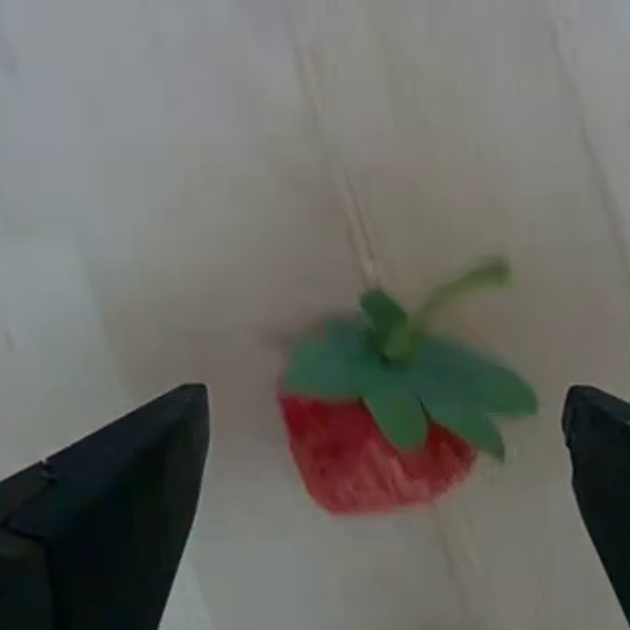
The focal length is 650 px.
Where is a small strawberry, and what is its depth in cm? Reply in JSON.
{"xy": [393, 395], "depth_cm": 10.0}
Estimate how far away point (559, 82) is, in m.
0.111
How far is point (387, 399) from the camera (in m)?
0.098
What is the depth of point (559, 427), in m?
0.117
